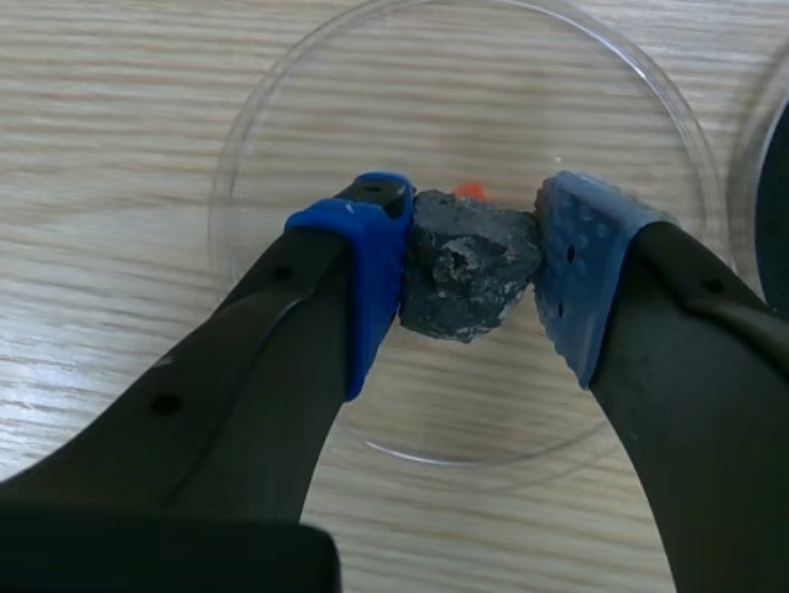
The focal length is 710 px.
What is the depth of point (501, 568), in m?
0.147
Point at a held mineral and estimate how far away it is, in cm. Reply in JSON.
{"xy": [462, 273], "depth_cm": 13.0}
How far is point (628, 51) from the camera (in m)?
0.133
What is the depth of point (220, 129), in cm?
14.3
